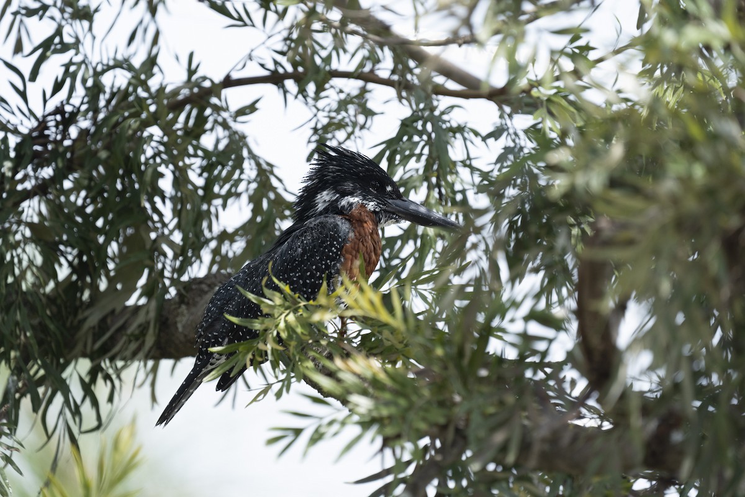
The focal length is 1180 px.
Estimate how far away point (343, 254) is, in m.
1.249
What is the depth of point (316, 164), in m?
1.352
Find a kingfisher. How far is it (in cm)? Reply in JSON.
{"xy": [308, 253], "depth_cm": 122.4}
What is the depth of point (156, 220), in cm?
132.7
